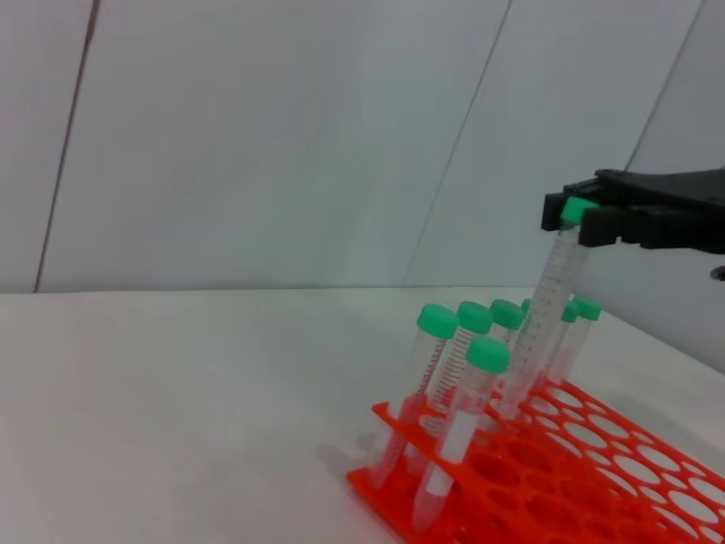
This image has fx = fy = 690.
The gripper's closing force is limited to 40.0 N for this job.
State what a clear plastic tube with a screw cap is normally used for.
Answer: It is normally used to hold and store small samples or liquids.
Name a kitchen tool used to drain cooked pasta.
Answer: A colander
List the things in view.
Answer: Capped clear tubes, red rack, black gripper, white table, pale wall panels
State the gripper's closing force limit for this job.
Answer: 40.0 N
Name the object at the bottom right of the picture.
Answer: It is a red rack with rows of round holes.
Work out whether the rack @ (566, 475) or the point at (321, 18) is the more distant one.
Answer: The point at (321, 18)
